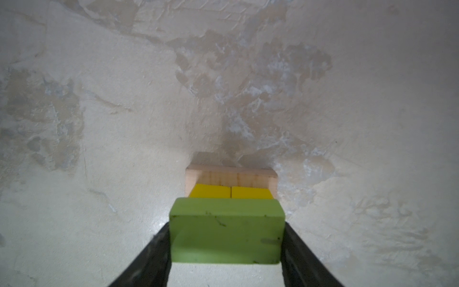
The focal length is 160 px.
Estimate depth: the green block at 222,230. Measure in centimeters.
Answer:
Close to 8 centimeters.
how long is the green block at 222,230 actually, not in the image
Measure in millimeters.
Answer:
It comes to about 60 millimeters.
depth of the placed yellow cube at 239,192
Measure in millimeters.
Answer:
Looks like 122 millimeters.
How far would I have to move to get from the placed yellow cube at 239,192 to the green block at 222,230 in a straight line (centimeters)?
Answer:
I get 4 centimeters.
